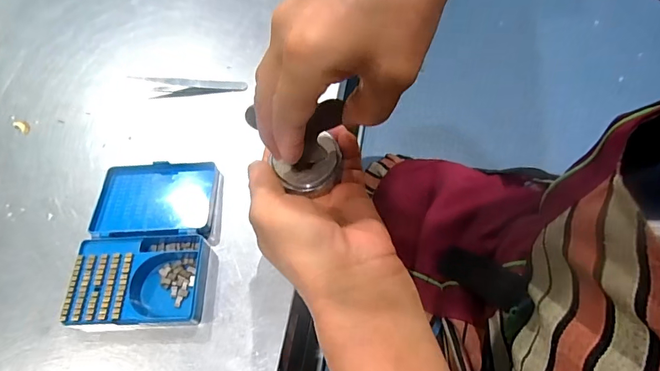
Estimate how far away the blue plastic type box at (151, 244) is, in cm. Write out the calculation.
Opposite edges: (141, 165), (141, 325)
Real size across the view ~ 13.6 cm
Size in pixels = 325 - 165 = 160 px
Focal length ~ 420 px
Depth = focal length * real size / size in pixels = 420 * 13.6 / 160 = 35.7 cm
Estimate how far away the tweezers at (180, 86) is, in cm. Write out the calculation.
Opposite edges: (134, 79), (244, 82)
Real size across the view ~ 11.6 cm
Size in pixels = sqrt((244 - 134)**2 + (82 - 79)**2) = 110 px
Depth = focal length * real size / size in pixels = 420 * 11.6 / 110 = 44.3 cm
